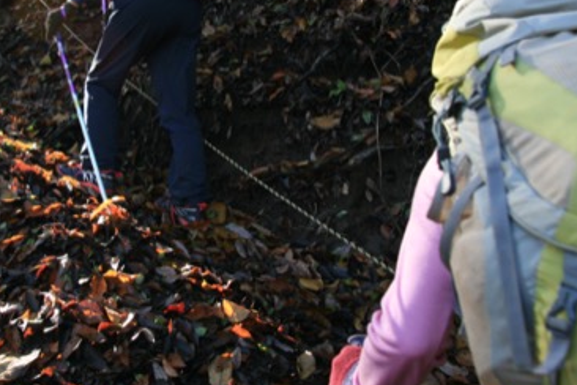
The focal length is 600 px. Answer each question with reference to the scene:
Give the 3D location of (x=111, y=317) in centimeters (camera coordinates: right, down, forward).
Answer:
(-97, 68, 327)

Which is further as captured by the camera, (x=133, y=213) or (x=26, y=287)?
(x=133, y=213)

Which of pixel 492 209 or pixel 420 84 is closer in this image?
pixel 492 209

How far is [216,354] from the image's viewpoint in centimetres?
329

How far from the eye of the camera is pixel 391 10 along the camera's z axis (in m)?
5.43

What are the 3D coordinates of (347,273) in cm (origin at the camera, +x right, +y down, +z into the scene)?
(39, 55, 448)

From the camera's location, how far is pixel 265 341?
3.46 metres

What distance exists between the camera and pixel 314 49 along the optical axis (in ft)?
18.1

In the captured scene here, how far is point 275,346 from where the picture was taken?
347cm

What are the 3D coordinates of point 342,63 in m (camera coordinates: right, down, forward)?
(0.47, -1.15, 5.43)

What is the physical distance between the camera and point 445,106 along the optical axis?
1.70 m

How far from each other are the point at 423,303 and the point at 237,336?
172 cm

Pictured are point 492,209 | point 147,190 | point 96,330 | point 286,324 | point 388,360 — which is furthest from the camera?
point 147,190

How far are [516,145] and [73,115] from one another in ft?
16.3

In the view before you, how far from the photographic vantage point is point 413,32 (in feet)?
17.5

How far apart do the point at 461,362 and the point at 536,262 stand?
8.64ft

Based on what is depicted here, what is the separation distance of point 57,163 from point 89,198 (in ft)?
2.27

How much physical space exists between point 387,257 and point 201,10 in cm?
235

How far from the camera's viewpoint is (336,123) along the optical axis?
16.7 ft

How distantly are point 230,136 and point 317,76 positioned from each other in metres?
0.94

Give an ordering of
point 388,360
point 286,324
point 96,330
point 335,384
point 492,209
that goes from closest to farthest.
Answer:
point 492,209 → point 388,360 → point 335,384 → point 96,330 → point 286,324

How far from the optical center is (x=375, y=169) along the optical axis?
4.91 meters

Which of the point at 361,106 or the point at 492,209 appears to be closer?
the point at 492,209
